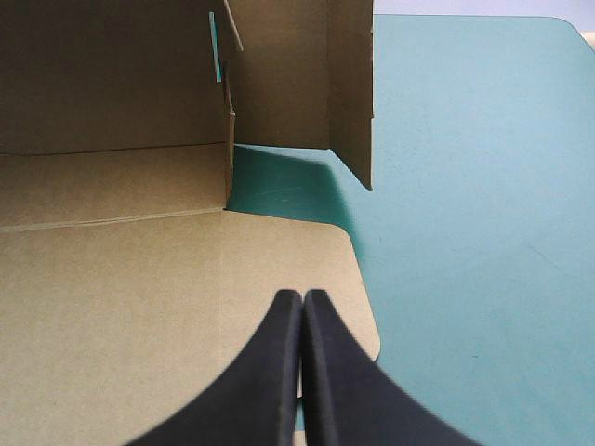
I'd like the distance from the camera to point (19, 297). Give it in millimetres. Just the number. 308
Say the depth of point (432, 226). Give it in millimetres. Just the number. 364
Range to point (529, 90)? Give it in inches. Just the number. 20.6
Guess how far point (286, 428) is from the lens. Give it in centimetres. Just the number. 6.3
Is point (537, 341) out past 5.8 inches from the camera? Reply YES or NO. YES
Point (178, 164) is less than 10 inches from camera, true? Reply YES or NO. NO
